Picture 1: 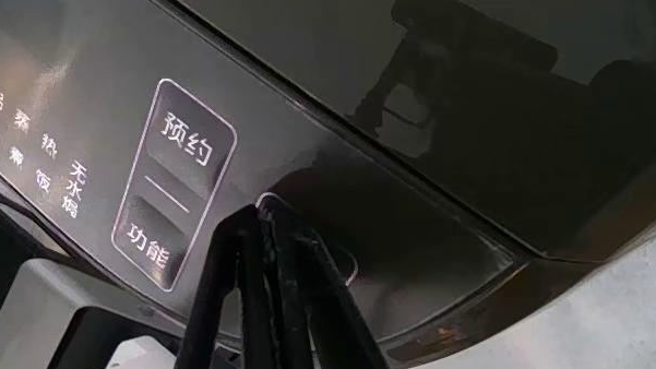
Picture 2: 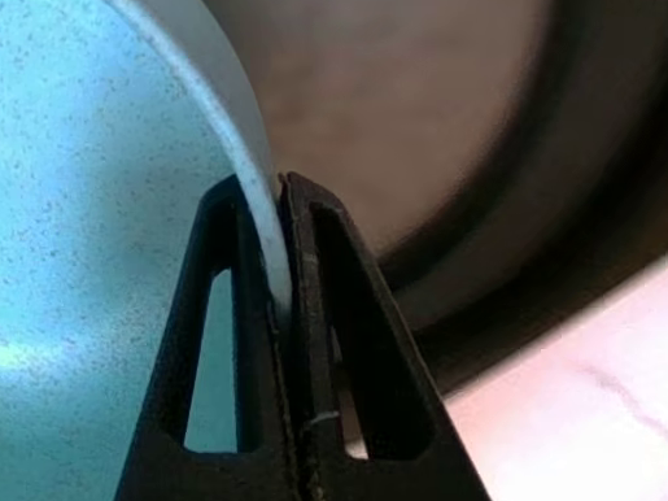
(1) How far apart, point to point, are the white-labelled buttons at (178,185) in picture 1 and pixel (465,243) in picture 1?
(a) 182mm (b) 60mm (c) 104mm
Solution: (b)
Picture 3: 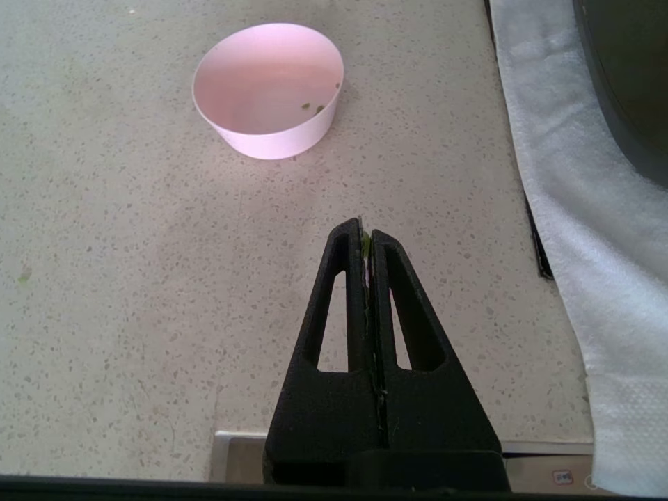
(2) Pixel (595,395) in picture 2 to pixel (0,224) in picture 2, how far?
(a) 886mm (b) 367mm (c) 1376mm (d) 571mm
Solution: (b)
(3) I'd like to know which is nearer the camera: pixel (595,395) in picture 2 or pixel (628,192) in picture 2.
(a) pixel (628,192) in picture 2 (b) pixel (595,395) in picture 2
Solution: (a)
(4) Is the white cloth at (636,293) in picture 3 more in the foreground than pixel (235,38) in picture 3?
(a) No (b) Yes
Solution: (b)
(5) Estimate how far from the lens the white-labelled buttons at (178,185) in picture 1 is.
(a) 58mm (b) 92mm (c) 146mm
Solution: (c)
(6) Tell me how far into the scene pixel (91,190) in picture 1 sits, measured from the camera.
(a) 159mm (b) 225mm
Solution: (a)
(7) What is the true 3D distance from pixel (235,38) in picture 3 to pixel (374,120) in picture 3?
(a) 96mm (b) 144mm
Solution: (b)
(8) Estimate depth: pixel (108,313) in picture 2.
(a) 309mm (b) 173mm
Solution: (b)
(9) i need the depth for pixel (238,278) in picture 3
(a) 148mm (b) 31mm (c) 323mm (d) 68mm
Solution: (c)
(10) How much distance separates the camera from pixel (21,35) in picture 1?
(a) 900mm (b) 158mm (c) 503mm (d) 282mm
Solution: (b)
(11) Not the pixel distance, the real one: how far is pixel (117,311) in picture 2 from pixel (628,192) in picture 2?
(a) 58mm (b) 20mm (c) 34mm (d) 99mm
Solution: (d)
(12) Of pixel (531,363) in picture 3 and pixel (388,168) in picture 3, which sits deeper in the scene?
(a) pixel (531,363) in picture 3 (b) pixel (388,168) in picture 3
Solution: (b)
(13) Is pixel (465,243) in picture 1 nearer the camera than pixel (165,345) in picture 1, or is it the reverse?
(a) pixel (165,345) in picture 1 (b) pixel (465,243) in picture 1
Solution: (b)
